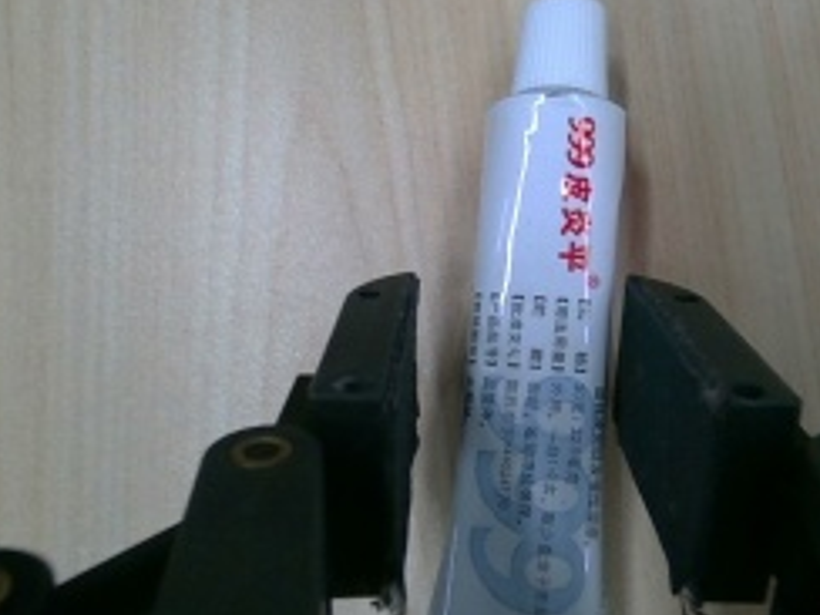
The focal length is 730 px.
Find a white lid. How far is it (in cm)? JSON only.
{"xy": [562, 28], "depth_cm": 11.6}
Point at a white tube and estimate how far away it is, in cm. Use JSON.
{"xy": [519, 603], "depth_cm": 9.9}
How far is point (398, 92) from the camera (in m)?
0.131
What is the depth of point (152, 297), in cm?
12.7
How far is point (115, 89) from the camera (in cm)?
13.5
